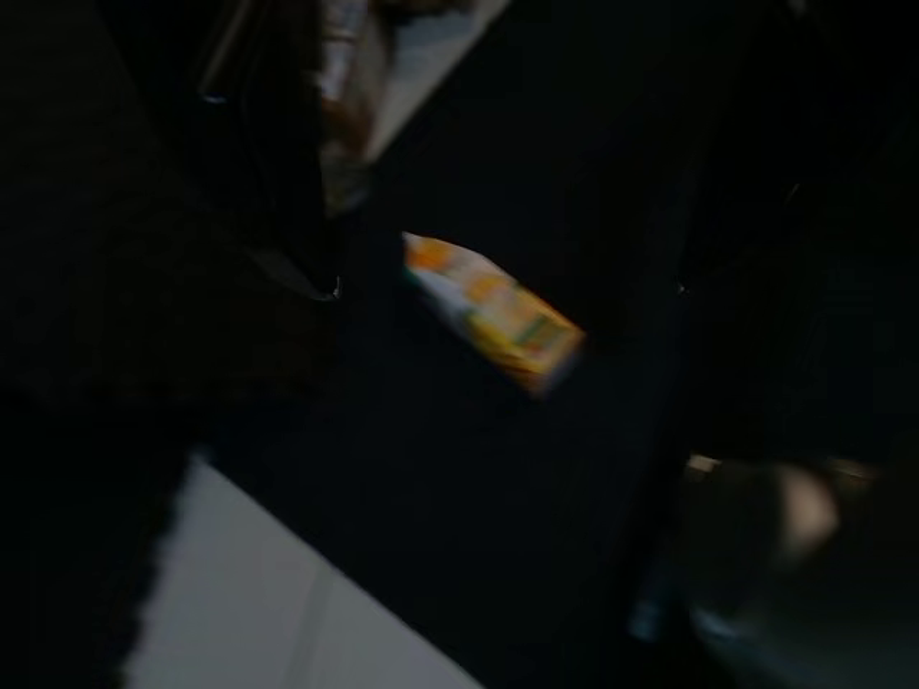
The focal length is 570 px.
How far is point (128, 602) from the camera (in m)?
0.577
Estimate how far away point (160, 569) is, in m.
0.598
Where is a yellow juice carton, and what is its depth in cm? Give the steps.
Location: (509, 323)
Endpoints: (460, 334), (506, 275)
Apparent size = √((506 − 460)² + (334 − 275)²) = 75 px
Physical size ≈ 8.0 cm
Depth = focal length × physical size ÷ apparent size = 570 × 8.0 ÷ 75 = 60.8 cm
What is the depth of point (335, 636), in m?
0.563
